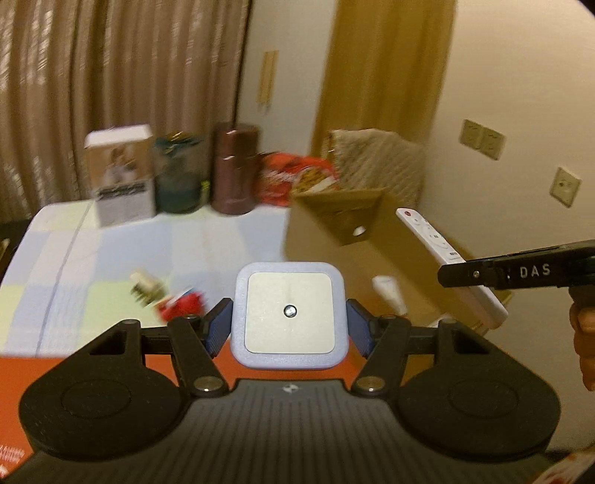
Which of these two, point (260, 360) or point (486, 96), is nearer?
point (260, 360)

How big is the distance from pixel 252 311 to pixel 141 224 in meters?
0.493

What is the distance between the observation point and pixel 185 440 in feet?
0.132

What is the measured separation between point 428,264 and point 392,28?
689mm

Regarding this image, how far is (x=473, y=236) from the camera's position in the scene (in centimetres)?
81.7

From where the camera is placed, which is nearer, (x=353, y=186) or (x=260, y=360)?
(x=260, y=360)

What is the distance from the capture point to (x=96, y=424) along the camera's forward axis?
0.123 ft

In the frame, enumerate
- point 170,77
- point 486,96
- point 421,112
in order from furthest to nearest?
point 170,77 > point 421,112 > point 486,96

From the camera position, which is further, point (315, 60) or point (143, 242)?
point (315, 60)

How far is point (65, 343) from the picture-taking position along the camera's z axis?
26.9 cm

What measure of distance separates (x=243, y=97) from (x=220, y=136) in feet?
2.818

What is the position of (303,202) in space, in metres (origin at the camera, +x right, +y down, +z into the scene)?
(0.023, -0.058, 0.470)

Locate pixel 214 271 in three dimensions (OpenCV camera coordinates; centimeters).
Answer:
(-12.8, 6.0, 45.8)

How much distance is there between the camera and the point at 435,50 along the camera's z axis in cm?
70.8

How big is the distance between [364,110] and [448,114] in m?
0.367

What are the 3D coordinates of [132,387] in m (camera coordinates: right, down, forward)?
(-0.038, 0.037, 0.052)

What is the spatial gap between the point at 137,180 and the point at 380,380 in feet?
1.845

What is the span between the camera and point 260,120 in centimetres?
107.4

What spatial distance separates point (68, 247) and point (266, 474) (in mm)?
582

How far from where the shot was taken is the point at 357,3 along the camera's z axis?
53.6 cm

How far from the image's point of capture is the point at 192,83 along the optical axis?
115.9 centimetres

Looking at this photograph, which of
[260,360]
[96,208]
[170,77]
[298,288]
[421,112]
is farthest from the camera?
[170,77]

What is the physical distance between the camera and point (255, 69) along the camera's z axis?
106.0cm
